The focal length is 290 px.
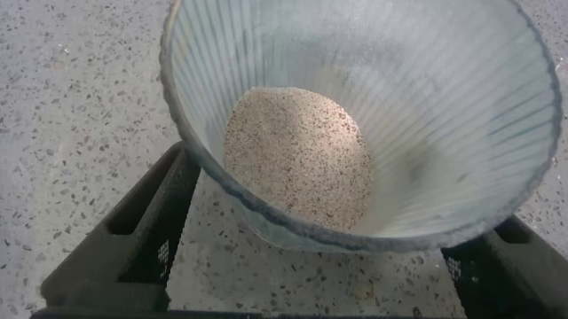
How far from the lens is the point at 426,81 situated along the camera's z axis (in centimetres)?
12.7

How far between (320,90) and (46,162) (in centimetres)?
16.0

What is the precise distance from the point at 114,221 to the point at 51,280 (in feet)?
0.06

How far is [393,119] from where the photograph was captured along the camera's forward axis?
15.0 centimetres

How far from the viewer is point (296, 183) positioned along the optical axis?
162 millimetres

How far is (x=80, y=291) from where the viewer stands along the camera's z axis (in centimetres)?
6.0

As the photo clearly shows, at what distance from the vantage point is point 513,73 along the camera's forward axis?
0.10m

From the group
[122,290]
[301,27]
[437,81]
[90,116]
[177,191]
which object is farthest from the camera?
[90,116]

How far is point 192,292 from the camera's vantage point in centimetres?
13.8

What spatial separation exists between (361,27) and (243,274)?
0.13 m

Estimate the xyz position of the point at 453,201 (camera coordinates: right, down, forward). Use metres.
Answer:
(0.058, 0.013, 0.097)

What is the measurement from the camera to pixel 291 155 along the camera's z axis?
16.8 centimetres

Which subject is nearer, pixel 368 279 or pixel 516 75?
pixel 516 75

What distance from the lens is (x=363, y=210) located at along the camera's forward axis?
0.523ft

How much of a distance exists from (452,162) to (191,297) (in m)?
0.13

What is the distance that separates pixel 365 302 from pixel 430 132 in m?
0.09

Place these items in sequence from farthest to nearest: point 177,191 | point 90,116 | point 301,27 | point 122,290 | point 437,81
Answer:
point 90,116 > point 301,27 > point 437,81 > point 177,191 > point 122,290

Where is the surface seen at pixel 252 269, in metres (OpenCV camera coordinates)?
(-0.015, 0.054, 0.144)

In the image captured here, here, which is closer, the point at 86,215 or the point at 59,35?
the point at 86,215

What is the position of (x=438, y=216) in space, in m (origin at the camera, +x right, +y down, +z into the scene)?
(0.052, 0.018, 0.095)

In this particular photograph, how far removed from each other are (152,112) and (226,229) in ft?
0.27

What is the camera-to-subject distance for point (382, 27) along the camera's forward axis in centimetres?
13.2
